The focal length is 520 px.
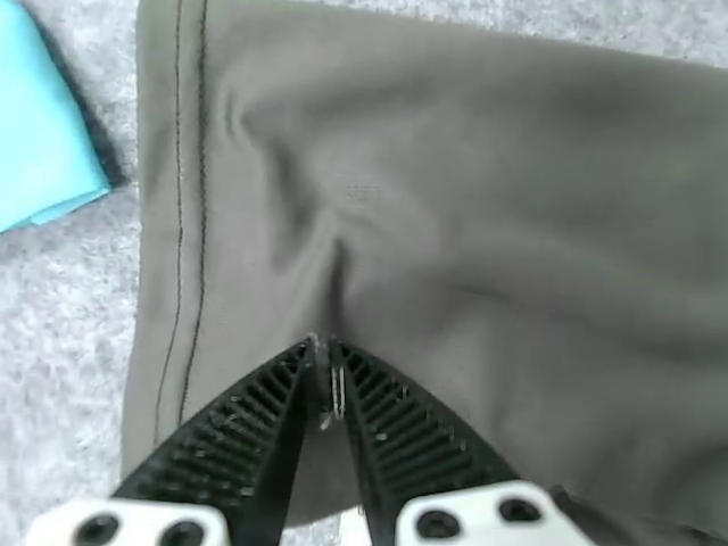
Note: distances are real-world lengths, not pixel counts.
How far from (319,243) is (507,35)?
0.082m

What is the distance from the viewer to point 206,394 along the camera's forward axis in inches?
5.89

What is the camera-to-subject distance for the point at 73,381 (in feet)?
0.511

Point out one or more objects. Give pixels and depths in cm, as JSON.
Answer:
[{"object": "olive shirt", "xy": [478, 228], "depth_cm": 15.3}]

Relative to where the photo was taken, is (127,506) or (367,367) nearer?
(127,506)

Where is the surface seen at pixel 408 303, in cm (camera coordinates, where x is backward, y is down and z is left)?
(-15.4, 1.1, -1.8)

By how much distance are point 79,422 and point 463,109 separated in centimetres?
14.9

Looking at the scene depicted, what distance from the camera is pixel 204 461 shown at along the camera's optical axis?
0.293 feet

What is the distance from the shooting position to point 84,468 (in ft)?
0.516

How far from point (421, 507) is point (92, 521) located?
4.7 cm

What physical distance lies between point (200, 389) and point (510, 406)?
0.301 ft

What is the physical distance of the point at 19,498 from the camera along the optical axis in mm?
158

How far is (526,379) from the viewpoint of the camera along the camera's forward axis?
15.6 cm

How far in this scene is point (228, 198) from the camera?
0.152 m

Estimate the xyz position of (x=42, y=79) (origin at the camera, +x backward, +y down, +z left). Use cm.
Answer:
(-14.4, -5.2, 8.6)

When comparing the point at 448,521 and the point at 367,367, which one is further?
the point at 367,367

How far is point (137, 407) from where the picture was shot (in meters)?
0.153

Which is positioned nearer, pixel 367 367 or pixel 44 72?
pixel 367 367
